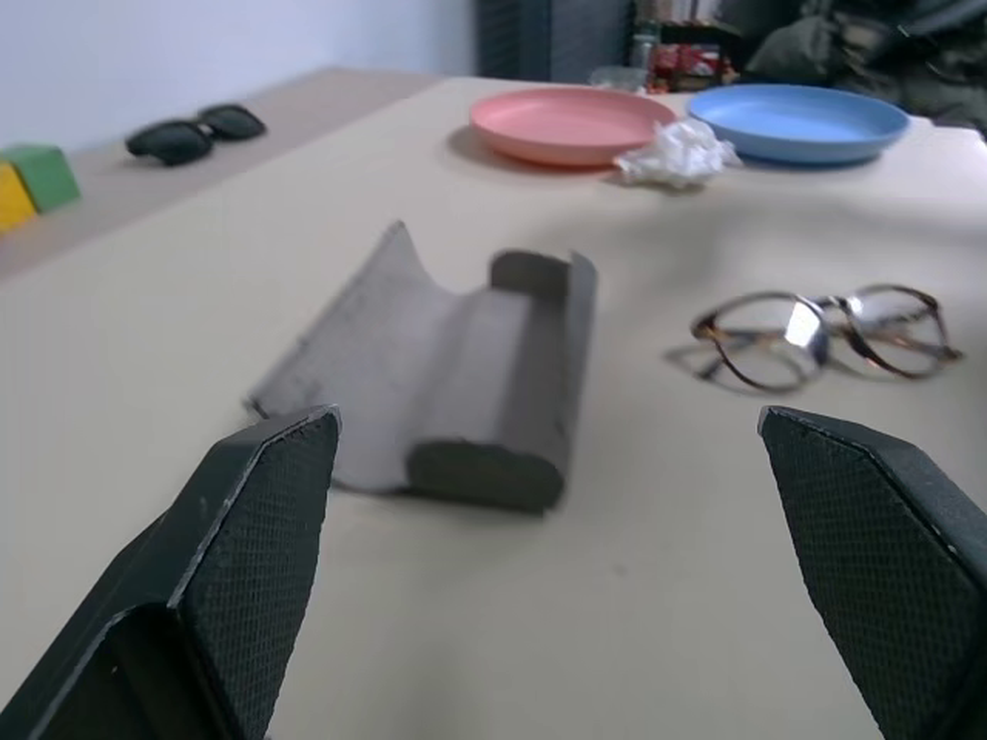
Operator: Tell me how wide the crumpled white tissue is. In centimetres, please. Leave out the unit.
Robot: 5.3
Operator: What does the crumpled white tissue measure lengthwise in centimetres? Leave out the unit.
Robot: 8.0
Operator: Tell me how far into the scene the crumpled white tissue sits, measured from the camera. In centimetres, please. Leave out the unit.
Robot: 46.5
